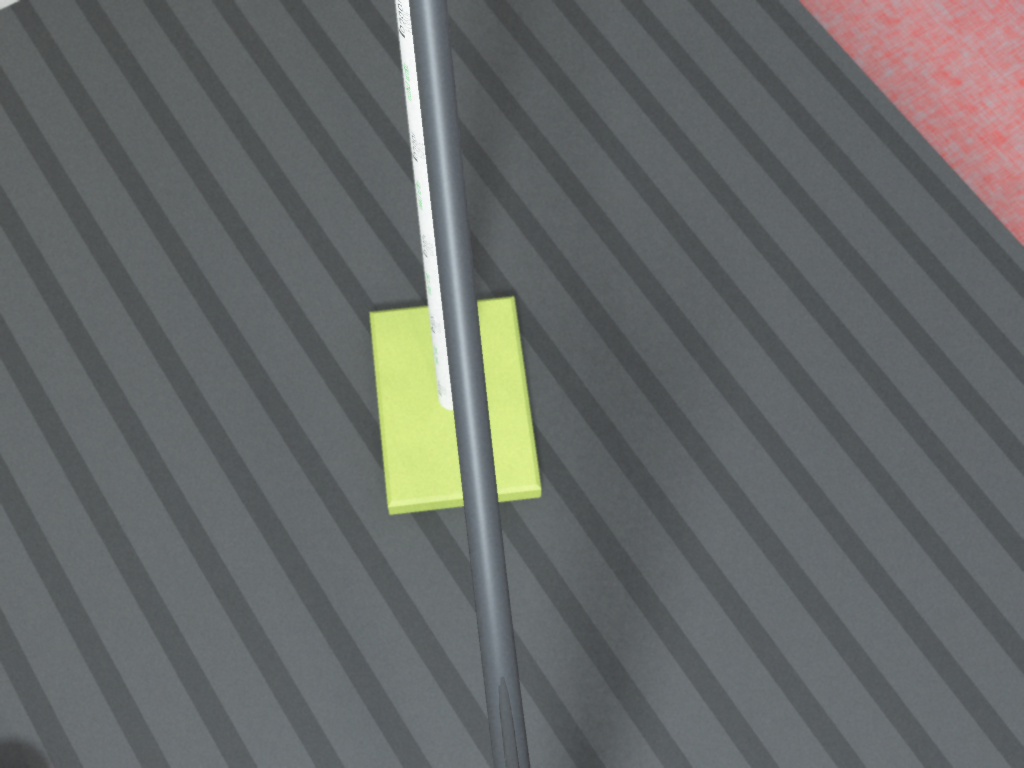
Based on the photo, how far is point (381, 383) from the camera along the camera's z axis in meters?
0.675

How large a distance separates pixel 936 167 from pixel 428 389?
0.299 metres

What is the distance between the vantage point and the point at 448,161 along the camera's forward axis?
1.063 ft

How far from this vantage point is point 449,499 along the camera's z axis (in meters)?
0.653

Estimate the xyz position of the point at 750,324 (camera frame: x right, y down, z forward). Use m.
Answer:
(0.120, -0.030, 0.706)

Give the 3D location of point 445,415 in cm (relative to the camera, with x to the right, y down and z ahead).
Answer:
(-3.2, 1.5, 66.8)

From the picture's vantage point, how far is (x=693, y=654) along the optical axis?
638mm

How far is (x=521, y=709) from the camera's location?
0.335m

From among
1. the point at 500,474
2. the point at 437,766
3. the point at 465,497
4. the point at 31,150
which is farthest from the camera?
the point at 31,150

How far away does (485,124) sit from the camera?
29.66 inches

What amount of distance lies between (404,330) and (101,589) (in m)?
0.187

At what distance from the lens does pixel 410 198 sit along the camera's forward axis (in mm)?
734

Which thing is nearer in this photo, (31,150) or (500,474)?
(500,474)

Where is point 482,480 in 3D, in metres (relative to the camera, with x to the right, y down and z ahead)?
(-0.007, 0.023, 0.339)

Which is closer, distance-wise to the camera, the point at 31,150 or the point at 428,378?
the point at 428,378

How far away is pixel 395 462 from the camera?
2.161ft

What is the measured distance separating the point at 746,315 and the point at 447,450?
0.555 ft

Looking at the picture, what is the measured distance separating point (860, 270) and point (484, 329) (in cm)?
19.7

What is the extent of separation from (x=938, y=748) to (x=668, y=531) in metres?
0.153

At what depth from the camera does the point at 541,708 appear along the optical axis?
2.059 feet

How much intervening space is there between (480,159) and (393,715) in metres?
0.295

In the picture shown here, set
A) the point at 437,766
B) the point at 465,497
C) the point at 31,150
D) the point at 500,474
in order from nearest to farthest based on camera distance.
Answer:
the point at 465,497 → the point at 437,766 → the point at 500,474 → the point at 31,150

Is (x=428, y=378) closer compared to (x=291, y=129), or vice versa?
(x=428, y=378)
